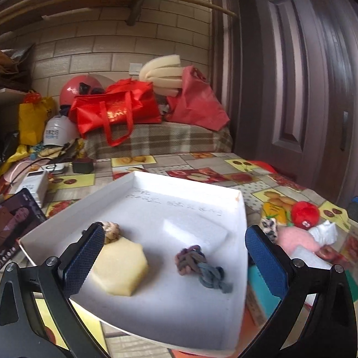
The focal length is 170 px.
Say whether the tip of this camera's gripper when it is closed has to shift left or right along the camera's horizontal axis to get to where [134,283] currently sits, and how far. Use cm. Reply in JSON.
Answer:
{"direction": "left", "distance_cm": 4.1}

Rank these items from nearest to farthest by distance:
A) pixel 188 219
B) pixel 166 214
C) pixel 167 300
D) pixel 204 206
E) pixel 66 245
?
pixel 167 300 → pixel 66 245 → pixel 188 219 → pixel 166 214 → pixel 204 206

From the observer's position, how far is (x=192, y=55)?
0.97 meters

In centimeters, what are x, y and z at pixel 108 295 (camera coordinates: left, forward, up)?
(7.4, 13.7, -12.4)

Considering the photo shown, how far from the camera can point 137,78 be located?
2.985ft

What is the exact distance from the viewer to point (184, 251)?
0.610 feet

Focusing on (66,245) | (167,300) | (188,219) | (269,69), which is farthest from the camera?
(269,69)

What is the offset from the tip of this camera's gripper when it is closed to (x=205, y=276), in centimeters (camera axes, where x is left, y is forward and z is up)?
(-3.1, 1.9, -6.2)

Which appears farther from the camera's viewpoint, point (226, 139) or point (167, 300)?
point (226, 139)

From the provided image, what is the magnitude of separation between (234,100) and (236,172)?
53.6 cm

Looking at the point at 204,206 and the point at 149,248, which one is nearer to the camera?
the point at 149,248

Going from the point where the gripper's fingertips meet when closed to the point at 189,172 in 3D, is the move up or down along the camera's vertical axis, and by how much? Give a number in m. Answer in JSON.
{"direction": "up", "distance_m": 0.058}

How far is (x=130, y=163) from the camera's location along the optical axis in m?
0.57

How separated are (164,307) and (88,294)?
0.08 metres

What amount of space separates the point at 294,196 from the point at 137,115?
65.5 cm

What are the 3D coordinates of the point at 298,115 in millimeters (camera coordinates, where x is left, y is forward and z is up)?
(-603, 657, 318)

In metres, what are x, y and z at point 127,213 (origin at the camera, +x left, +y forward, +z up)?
(0.092, 0.291, -0.062)

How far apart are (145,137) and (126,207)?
0.49 metres

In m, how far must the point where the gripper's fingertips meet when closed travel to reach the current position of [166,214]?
0.17

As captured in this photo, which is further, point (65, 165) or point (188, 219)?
point (65, 165)

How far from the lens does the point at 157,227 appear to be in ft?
0.86

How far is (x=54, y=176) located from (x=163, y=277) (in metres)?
0.45

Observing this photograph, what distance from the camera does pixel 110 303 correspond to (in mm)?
129

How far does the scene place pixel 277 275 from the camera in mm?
62

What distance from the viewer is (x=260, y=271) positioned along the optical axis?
0.08 meters

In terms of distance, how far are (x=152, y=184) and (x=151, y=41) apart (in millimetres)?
1037

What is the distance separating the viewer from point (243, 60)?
2.405 ft
